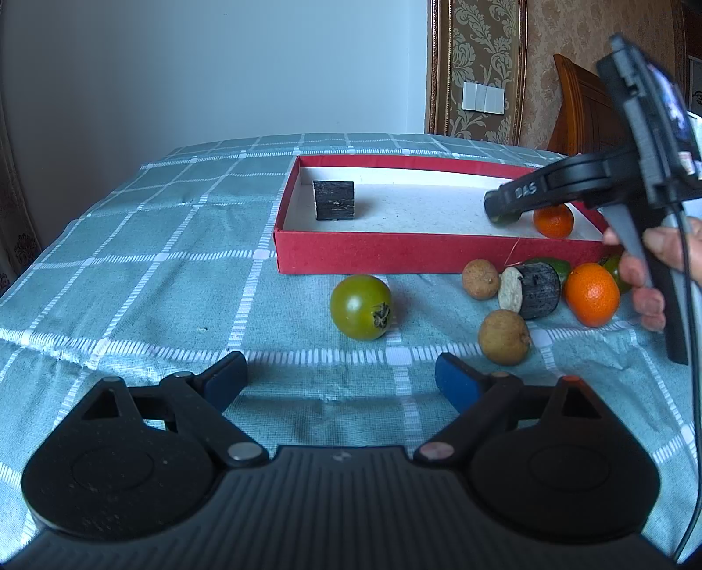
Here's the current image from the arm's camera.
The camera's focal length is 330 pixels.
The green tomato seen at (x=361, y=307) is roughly 3.2 centimetres across.
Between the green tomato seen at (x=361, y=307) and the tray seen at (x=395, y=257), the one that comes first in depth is the green tomato.
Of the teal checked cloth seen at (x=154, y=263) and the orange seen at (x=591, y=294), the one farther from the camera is the teal checked cloth.
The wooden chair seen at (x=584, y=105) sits 89.3 centimetres from the camera.
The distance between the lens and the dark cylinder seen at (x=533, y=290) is 16.9 centimetres.
